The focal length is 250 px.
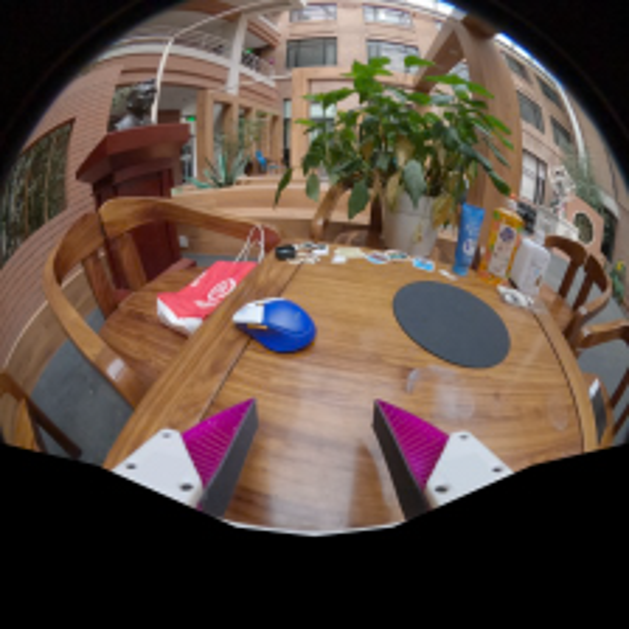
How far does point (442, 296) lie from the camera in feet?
1.287

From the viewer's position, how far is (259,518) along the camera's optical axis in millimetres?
134

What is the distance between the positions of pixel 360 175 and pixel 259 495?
1033mm

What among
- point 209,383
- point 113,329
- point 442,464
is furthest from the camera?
point 113,329

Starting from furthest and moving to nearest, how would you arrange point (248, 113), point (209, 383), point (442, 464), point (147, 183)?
point (248, 113) → point (147, 183) → point (209, 383) → point (442, 464)

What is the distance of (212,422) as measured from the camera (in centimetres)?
11.7

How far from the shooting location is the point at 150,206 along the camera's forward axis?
2.260ft

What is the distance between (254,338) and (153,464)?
237 mm

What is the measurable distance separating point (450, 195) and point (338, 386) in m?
0.819

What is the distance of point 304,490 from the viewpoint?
6.22 inches

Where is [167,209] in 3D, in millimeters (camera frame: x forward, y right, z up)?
(720, -543, 384)

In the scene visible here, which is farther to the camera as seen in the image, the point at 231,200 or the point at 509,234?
the point at 231,200

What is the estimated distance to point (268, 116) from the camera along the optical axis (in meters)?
5.297

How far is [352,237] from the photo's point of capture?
1.097 meters

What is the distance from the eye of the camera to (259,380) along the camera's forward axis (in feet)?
0.820

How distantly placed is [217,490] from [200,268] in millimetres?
901

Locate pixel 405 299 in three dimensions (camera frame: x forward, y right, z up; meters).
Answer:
(0.379, 0.147, 0.024)

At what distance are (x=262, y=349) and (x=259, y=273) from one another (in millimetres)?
192

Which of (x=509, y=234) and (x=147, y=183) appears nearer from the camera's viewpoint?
(x=509, y=234)

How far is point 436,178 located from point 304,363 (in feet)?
2.908

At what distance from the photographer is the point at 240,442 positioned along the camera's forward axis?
0.113 meters

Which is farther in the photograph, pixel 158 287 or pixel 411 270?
pixel 158 287

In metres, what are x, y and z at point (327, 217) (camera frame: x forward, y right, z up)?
(0.884, 0.046, 0.365)
